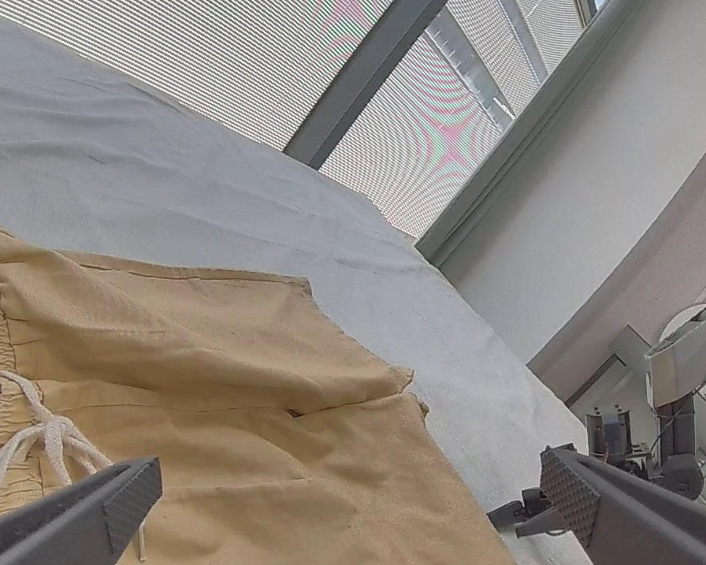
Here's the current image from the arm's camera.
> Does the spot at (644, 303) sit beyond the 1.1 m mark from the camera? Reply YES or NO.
YES
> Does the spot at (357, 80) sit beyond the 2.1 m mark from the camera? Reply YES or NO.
NO
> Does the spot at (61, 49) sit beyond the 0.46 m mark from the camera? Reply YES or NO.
YES
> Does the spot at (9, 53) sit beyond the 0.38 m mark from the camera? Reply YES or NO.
YES
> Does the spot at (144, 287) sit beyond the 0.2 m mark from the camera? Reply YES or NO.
YES
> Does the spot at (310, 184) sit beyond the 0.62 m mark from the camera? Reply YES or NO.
YES
